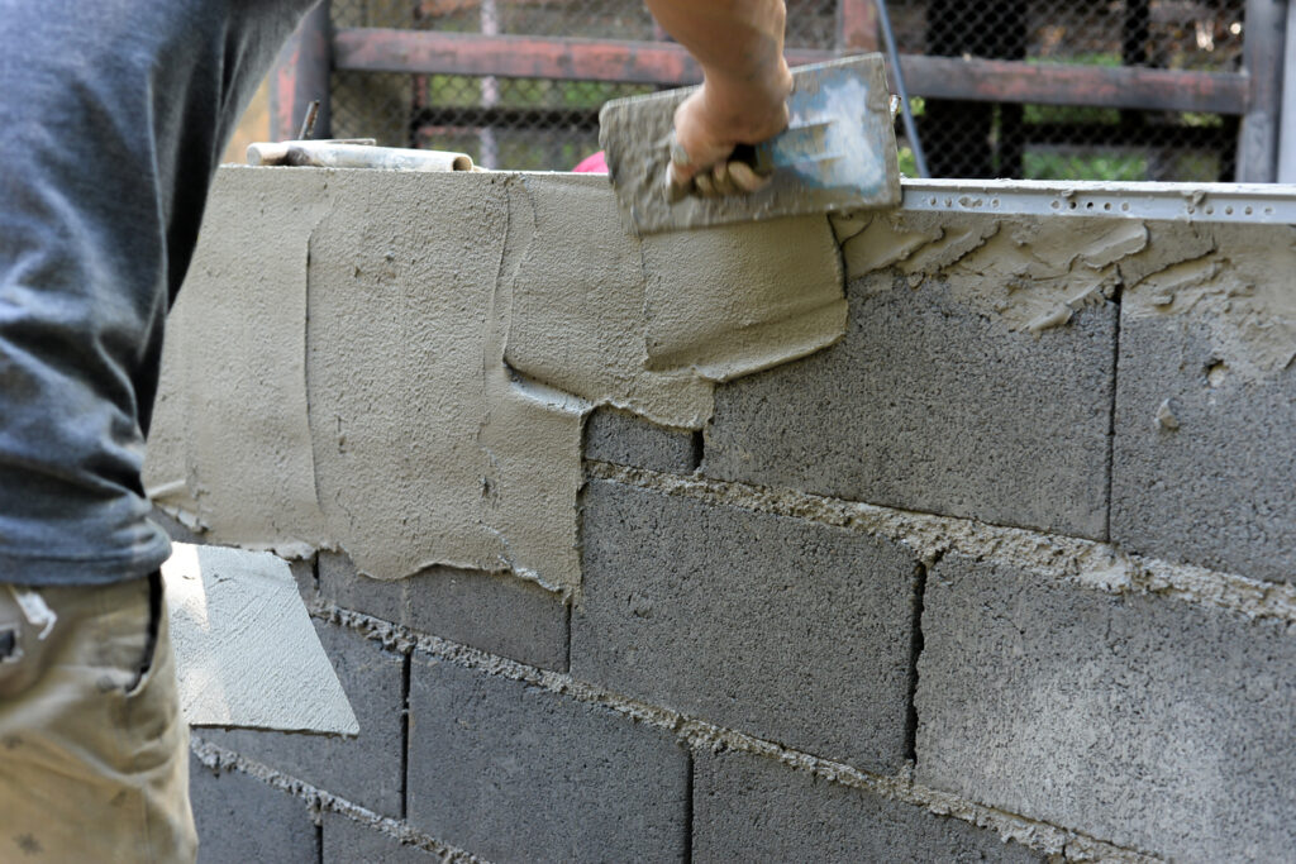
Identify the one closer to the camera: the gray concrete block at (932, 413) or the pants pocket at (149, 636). Pretty sure it's the pants pocket.
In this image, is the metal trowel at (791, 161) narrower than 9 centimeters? no
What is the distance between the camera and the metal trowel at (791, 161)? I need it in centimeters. 159.7 centimeters.
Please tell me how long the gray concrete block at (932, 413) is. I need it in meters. Roughly 0.347 meters.
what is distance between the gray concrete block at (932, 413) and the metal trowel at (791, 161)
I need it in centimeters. Roughly 25.7 centimeters in a straight line.
